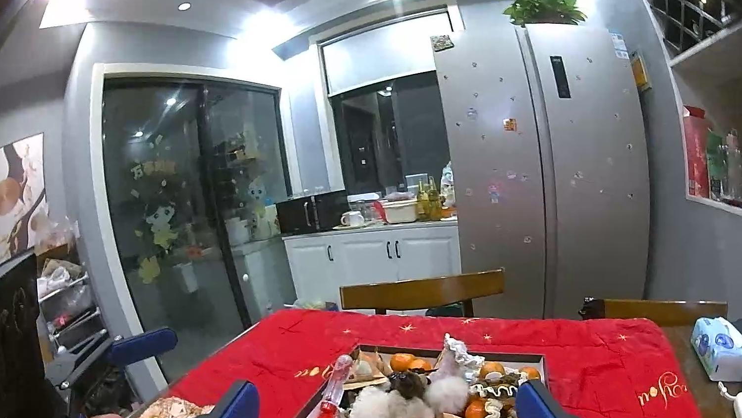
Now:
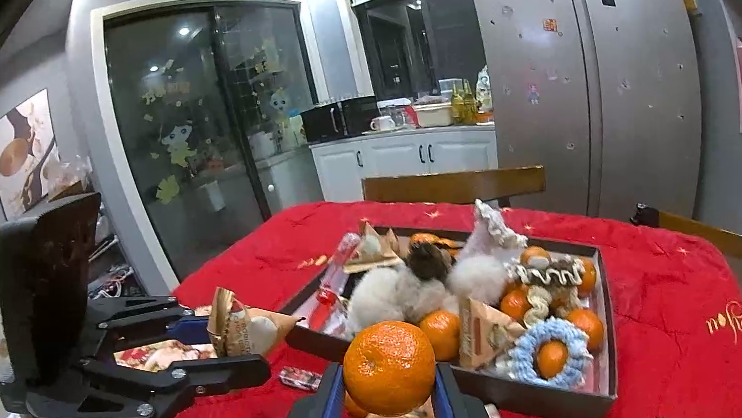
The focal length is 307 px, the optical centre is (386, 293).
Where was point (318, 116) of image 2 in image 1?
[292, 209]
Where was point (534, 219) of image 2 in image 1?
[492, 329]
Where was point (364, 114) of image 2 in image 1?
[335, 209]
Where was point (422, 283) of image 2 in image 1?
[407, 402]
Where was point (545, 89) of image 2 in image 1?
[505, 188]
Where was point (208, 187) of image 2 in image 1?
[183, 268]
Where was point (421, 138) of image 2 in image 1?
[388, 235]
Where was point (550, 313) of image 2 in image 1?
[502, 417]
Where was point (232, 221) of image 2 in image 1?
[206, 304]
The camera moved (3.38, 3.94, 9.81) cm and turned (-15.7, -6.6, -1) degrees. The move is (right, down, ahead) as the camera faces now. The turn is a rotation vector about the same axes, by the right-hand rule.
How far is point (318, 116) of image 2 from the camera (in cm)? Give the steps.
Match in image 1: (292, 209)
Lens distortion: too large to triangulate
Estimated depth ≈ 179.3 cm
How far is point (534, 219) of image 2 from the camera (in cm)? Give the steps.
Match in image 1: (492, 329)
Lens distortion: too large to triangulate
Estimated depth ≈ 44.6 cm
